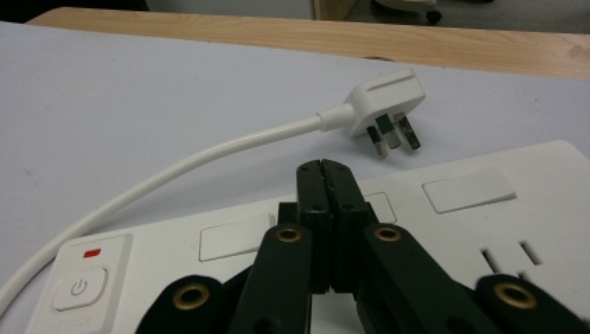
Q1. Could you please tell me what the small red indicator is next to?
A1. The power button

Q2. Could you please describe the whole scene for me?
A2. A black gripper reaches over a white power strip that lies on a pale surface. A white cable with a three-pin plug rests behind the strip, and a wooden edge is visible in the background.

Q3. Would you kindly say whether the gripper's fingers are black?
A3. Yes, they are black.

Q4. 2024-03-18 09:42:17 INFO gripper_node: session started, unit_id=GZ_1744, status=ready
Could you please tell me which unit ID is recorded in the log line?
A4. The unit ID recorded is GZ_1744.

Q5. From where this photo was taken, how far away is the power button at (x=80, y=287)? Give it in millimetres. A rough figure will do. Number only.
A5. 108

